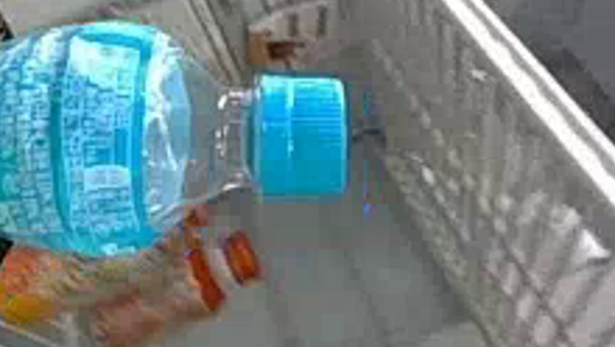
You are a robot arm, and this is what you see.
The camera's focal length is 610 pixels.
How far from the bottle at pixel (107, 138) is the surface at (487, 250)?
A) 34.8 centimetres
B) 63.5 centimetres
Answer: A
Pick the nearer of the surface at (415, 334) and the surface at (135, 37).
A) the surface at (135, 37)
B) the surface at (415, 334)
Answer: A
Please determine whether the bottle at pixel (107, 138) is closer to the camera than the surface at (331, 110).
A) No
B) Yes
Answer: B
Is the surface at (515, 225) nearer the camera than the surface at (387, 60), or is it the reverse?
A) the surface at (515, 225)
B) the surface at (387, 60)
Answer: A
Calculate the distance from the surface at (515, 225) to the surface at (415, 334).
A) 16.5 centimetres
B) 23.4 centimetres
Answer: B
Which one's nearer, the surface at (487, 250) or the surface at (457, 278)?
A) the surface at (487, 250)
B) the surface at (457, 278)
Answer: A
